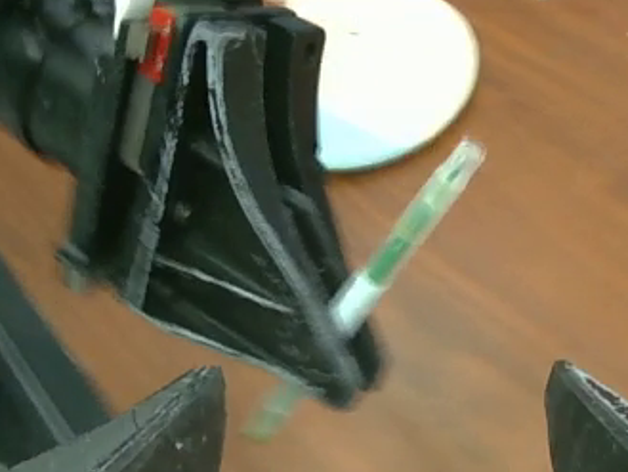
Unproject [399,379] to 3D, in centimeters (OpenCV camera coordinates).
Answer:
(5.5, 9.2, 47.5)

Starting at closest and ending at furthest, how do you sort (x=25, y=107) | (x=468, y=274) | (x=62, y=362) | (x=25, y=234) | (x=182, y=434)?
(x=182, y=434) → (x=25, y=107) → (x=468, y=274) → (x=62, y=362) → (x=25, y=234)

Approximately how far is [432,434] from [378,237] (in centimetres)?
15.1

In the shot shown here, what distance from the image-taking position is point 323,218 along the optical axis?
0.800ft

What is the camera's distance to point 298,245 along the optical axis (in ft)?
0.769

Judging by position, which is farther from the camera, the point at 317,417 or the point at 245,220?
the point at 317,417

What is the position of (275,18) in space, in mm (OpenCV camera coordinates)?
(-11, -67, 238)

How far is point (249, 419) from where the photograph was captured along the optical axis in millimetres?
484

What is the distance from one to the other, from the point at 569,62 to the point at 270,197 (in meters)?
0.440

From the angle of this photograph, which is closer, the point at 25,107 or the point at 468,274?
the point at 25,107

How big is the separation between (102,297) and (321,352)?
36.7 cm

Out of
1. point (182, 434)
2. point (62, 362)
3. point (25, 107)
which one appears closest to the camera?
point (182, 434)

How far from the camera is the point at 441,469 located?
0.436 meters

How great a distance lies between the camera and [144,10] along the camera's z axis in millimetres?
214

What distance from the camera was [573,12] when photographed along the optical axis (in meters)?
0.618

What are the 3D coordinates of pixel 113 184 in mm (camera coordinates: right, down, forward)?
(-60, -15, 234)

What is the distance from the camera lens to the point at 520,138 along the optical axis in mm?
559

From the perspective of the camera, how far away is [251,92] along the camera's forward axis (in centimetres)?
22.0

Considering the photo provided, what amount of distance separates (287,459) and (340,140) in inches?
9.73

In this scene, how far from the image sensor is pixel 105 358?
1.754 feet

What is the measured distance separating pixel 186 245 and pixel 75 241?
0.034 m

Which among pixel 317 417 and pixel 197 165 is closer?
pixel 197 165

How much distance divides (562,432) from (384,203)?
431mm
